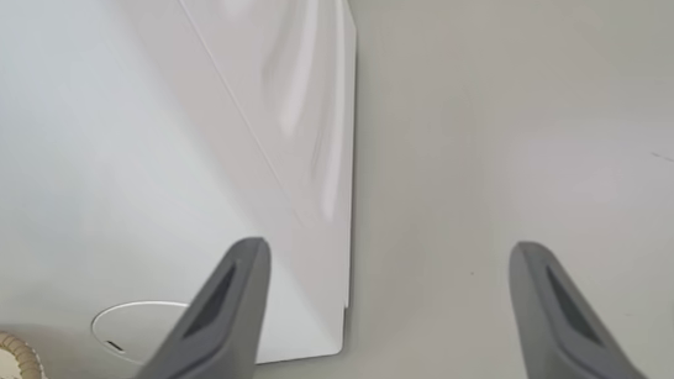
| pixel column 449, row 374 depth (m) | 0.415 |
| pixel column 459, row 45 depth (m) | 0.646 |
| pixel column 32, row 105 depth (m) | 0.259 |
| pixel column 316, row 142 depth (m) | 0.452 |
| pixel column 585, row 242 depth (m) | 0.445 |
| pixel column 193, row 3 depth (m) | 0.275 |
